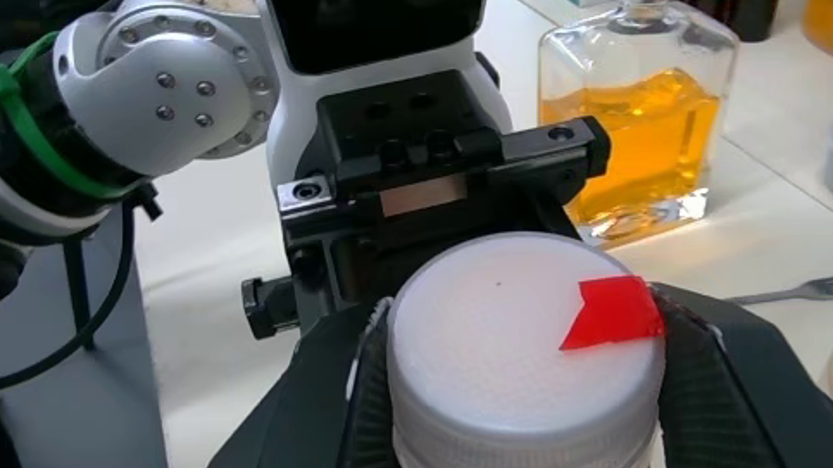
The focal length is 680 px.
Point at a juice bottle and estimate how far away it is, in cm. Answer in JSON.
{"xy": [647, 68], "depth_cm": 33.7}
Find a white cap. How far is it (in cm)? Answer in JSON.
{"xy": [519, 436], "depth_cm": 7.6}
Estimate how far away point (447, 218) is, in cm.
14.5
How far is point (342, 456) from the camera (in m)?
0.064
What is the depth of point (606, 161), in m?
0.148
